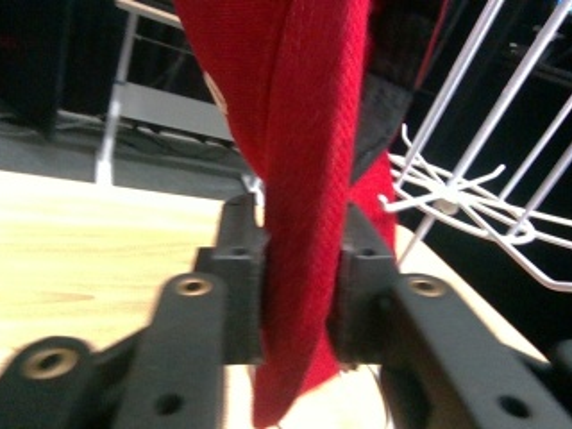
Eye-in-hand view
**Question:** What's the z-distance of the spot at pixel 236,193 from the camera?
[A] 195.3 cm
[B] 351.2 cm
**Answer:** [A] 195.3 cm

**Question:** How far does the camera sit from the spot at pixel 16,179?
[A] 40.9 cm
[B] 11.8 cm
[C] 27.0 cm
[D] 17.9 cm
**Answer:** [A] 40.9 cm

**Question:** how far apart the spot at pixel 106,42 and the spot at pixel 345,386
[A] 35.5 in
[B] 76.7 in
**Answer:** [B] 76.7 in

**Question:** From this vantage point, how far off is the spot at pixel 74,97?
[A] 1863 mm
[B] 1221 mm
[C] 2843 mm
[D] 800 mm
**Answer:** [A] 1863 mm

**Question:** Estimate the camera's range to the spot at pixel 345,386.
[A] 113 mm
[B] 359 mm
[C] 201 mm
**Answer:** [B] 359 mm

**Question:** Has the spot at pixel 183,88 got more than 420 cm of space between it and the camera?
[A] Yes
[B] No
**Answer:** [B] No

